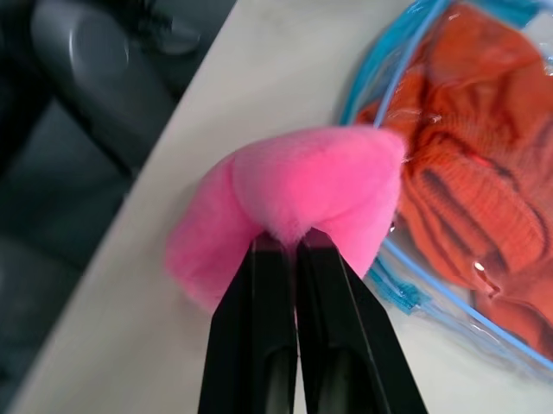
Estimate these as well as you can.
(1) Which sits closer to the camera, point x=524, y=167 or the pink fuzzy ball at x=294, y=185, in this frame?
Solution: The pink fuzzy ball at x=294, y=185.
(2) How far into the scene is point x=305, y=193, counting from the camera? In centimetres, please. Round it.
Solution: About 9 cm.
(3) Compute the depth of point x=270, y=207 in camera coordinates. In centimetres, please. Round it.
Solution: About 9 cm.
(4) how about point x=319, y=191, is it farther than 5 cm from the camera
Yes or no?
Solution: Yes.
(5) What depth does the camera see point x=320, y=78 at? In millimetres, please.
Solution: About 222 mm.
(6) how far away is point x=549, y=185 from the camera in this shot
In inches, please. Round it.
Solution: About 8 in.
